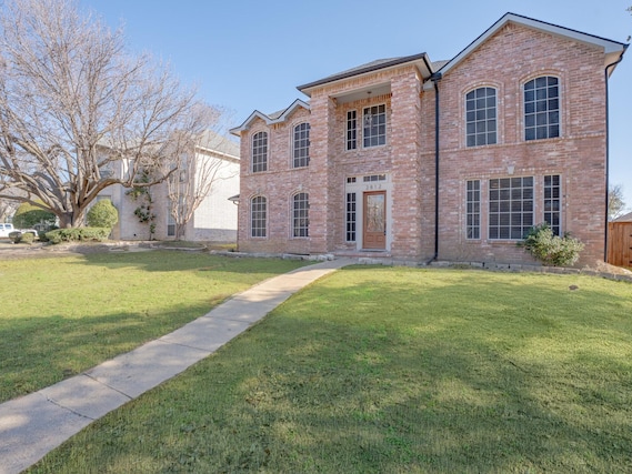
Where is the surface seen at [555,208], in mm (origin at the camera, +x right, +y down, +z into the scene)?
(7384, -889, 9963)

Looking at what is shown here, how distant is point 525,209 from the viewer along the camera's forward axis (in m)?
10.4

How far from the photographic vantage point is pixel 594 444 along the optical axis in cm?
217

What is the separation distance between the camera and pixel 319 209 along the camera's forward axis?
12726 millimetres

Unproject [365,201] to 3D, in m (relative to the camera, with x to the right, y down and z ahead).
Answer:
(2.01, -1.42, 13.07)

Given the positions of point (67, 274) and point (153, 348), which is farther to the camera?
point (67, 274)

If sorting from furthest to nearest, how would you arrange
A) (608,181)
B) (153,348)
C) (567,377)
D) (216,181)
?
(216,181) > (608,181) > (153,348) > (567,377)

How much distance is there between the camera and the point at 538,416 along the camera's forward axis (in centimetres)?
248

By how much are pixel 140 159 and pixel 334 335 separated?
53.3ft

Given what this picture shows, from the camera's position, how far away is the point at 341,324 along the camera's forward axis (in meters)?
4.66

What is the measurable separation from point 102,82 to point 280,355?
1607 cm

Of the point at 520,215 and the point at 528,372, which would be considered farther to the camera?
the point at 520,215

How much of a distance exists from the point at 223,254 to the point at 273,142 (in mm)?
5766

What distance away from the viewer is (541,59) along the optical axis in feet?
33.4

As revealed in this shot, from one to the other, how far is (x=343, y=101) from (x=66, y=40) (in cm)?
1158

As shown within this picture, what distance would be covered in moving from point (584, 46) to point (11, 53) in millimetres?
20169

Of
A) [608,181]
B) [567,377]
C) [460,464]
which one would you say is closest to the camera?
[460,464]

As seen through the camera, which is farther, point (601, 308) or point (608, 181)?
point (608, 181)

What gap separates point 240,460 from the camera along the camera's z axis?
6.97ft

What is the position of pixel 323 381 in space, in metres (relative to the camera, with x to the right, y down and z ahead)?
(0.08, 1.38, 3.11)

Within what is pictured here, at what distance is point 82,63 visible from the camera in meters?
13.9

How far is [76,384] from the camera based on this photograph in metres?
3.20

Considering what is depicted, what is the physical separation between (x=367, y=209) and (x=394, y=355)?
9.84m
